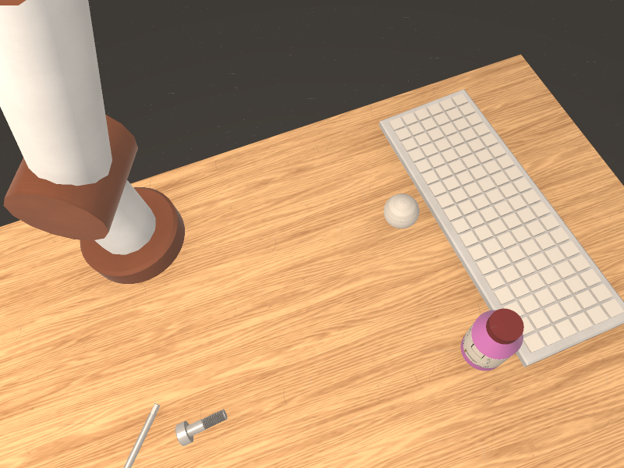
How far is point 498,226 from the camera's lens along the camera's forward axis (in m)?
0.56

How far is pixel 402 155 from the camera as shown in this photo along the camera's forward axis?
62.2 centimetres

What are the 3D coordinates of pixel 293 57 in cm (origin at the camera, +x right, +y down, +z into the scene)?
(-6.1, -59.0, 158.4)

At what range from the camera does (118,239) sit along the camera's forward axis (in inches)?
21.28

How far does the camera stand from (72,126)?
0.36 m

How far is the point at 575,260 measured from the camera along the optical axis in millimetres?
532

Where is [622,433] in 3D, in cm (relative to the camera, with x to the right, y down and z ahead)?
(30.6, 19.6, 46.7)

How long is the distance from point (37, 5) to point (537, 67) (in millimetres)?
1521

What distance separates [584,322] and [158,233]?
0.49 meters

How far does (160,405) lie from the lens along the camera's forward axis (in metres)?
0.51

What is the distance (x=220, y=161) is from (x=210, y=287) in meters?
0.19

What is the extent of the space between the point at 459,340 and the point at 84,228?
412 mm

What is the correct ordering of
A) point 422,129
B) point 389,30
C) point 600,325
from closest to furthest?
point 600,325 < point 422,129 < point 389,30

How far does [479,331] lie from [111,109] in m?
1.47

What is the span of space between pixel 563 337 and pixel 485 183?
19.9 centimetres

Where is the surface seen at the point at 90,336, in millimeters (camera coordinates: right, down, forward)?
(-265, 123, 566)

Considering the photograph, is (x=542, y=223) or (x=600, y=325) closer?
(x=600, y=325)

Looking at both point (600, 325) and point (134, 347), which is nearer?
point (600, 325)

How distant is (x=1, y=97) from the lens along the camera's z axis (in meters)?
0.33

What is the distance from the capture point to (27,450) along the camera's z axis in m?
0.52

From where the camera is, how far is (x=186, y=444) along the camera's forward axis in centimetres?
48.9

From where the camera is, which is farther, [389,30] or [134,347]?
[389,30]

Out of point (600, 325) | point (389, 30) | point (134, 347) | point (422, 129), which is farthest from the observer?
point (389, 30)
